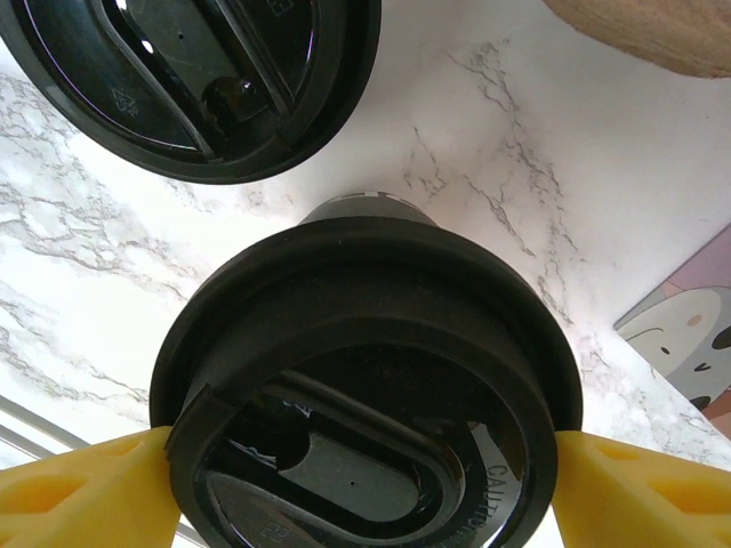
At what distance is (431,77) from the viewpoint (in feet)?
0.547

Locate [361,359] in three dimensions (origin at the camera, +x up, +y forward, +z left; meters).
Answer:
(-0.013, 0.072, 0.001)

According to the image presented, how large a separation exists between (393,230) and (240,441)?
46 mm

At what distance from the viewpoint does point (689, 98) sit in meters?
0.169

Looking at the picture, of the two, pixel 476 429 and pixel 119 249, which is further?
pixel 119 249

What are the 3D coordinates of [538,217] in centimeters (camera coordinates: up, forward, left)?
(2.5, 18.7, -7.2)

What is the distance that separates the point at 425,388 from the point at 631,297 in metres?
0.167

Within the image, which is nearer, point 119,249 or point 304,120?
point 304,120

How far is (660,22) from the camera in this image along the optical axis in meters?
0.113

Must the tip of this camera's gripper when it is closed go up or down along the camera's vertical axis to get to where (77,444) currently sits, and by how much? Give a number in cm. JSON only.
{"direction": "down", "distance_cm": 5.2}

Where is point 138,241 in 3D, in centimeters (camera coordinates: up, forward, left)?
(1.6, 19.2, 9.7)

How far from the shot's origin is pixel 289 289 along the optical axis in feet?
0.253

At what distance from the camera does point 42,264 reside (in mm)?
197

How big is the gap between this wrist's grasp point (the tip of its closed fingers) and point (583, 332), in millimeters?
152

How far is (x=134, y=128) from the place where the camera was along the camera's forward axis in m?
0.107

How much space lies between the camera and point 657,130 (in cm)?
17.3

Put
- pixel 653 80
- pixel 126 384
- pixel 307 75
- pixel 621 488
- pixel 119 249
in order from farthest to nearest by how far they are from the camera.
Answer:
pixel 126 384
pixel 119 249
pixel 653 80
pixel 307 75
pixel 621 488

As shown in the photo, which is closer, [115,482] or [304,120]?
[115,482]

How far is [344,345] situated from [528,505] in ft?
0.166

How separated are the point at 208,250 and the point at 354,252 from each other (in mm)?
133

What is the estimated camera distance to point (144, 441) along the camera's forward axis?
0.082 metres

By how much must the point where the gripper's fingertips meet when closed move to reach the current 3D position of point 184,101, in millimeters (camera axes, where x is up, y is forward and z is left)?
(77, 10, 42)

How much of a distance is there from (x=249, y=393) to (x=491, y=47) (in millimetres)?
152

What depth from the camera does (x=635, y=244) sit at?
190 mm

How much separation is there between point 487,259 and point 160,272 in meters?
0.163

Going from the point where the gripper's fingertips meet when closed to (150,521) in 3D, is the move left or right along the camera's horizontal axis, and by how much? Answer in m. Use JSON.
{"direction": "left", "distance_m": 0.039}

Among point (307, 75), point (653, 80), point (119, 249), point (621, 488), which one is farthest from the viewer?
point (119, 249)
